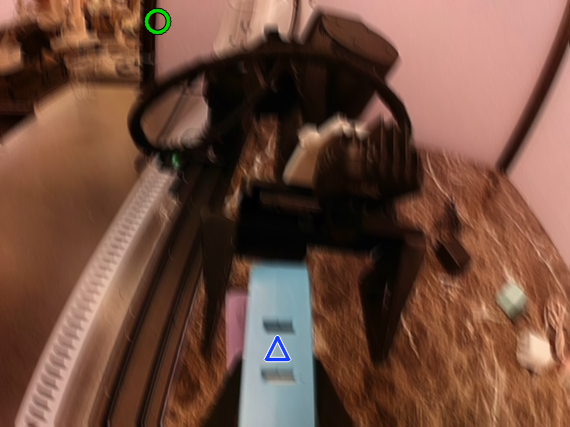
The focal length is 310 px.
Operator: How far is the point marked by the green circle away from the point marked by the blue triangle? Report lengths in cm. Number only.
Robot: 75.8
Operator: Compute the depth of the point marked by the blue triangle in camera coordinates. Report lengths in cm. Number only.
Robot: 6.7
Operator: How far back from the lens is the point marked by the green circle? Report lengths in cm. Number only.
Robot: 57.9
